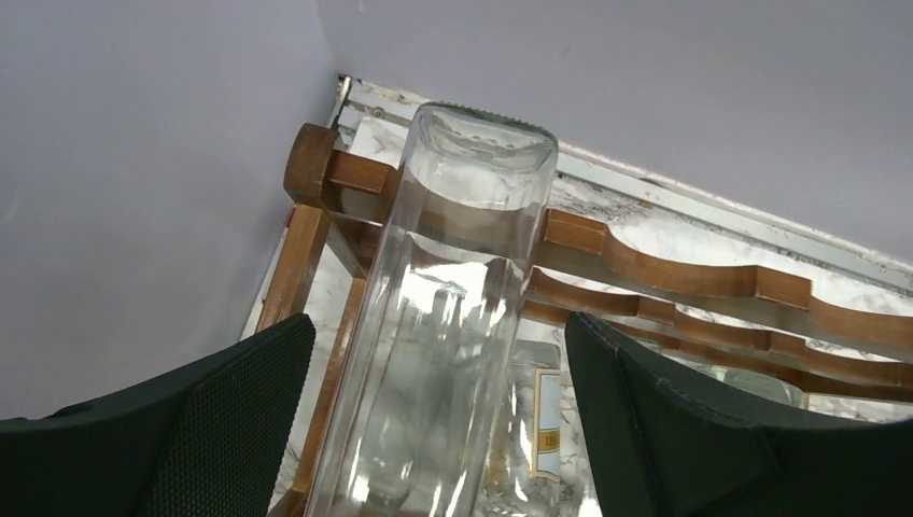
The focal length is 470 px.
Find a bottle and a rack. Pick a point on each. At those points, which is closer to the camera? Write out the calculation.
Bottle: pixel (401, 463), depth ~ 15.6 cm
Rack: pixel (340, 185), depth ~ 18.9 cm
Comparison: 15.6 < 18.9
Closer to the camera: bottle
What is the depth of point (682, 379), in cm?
9.2
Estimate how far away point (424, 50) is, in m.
0.423
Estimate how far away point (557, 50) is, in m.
0.375
